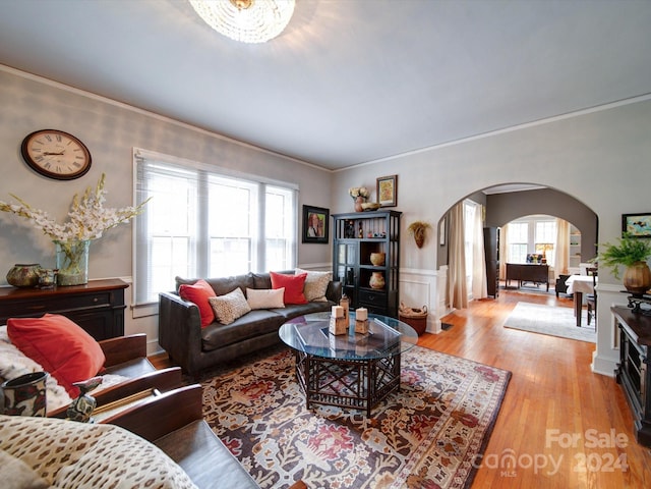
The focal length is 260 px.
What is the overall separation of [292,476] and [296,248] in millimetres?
3313

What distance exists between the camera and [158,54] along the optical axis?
2.03 meters

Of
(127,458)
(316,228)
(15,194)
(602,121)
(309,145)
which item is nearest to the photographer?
(127,458)

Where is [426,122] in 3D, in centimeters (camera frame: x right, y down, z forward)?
(122, -146, 316)

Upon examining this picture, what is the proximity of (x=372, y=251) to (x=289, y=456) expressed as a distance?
3345mm

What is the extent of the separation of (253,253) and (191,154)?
156 cm

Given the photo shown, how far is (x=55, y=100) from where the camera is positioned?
8.04 feet

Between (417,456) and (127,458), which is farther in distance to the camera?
(417,456)

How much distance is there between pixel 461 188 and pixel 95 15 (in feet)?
13.0

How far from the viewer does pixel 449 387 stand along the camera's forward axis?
239 centimetres

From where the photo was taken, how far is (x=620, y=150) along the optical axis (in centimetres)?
263

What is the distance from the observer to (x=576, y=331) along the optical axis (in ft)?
13.0

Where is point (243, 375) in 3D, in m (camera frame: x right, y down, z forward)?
(-0.80, 1.27, 2.56)

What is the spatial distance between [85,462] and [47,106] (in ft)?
10.7

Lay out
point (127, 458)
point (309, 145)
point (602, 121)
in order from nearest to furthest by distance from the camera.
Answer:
point (127, 458)
point (602, 121)
point (309, 145)

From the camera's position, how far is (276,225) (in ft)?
14.2

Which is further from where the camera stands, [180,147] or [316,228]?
[316,228]

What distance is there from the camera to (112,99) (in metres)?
2.72

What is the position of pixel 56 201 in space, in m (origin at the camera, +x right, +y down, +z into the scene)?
(-2.53, -0.41, 2.47)

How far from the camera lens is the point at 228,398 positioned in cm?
218

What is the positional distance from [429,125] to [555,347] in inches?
127

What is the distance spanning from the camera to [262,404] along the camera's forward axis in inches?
82.8

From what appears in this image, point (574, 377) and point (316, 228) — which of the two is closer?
point (574, 377)
